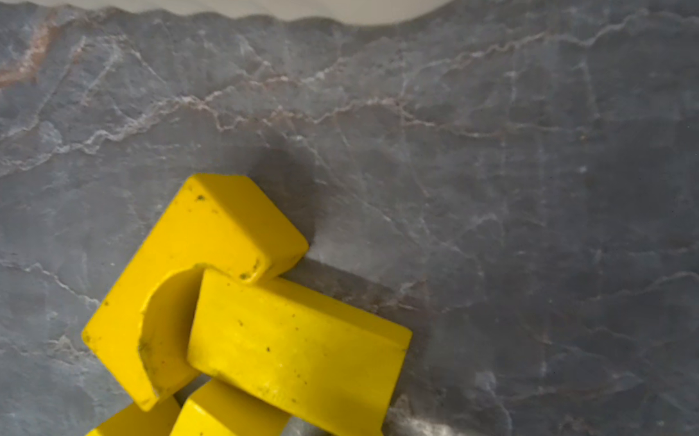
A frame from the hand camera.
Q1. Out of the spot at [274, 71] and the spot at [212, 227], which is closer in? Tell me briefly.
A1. The spot at [212, 227] is in front.

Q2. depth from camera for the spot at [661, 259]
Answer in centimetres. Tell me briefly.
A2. Estimated at 10.7cm.

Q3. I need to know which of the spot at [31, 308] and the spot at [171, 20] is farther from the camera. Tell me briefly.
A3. I think the spot at [31, 308].

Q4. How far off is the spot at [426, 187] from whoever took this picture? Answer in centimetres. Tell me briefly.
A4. About 11.9cm.

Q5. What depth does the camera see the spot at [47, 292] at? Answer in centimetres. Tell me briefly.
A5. Approximately 15.3cm.

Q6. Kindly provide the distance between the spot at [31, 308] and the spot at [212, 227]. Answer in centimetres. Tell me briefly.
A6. The distance is about 10.5cm.

